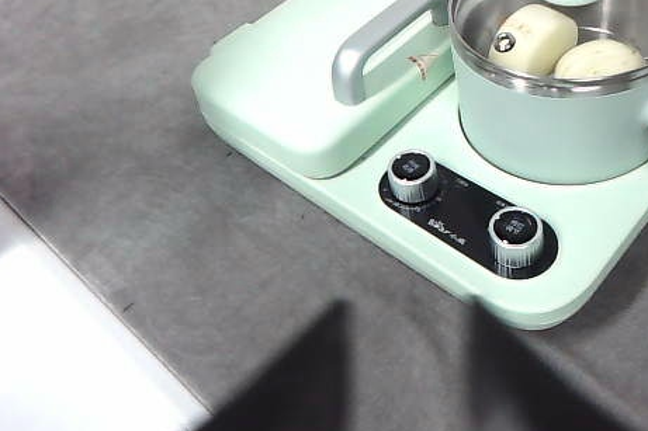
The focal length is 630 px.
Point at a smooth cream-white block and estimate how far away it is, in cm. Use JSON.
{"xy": [539, 34], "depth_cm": 40.2}
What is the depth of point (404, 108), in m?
0.476
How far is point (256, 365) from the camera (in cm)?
42.6
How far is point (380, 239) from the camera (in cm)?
43.2
